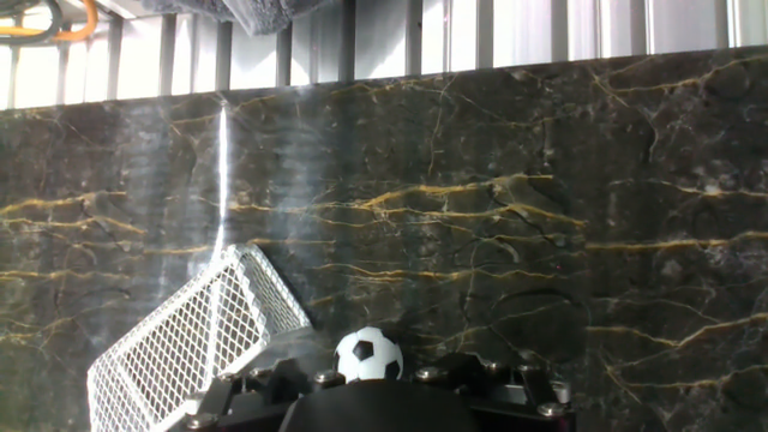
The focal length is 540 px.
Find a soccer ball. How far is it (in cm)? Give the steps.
Pixel: (369, 354)
Opposite edges: (334, 355), (401, 352)
Apparent size = √((401 − 334)² + (355 − 352)²) = 67 px
Real size ≈ 3.4 cm
Depth = focal length × real size ÷ apparent size = 540 × 3.4 ÷ 67 = 27.4 cm
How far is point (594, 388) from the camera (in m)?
0.27
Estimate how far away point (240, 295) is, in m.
0.31
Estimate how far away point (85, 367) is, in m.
0.34
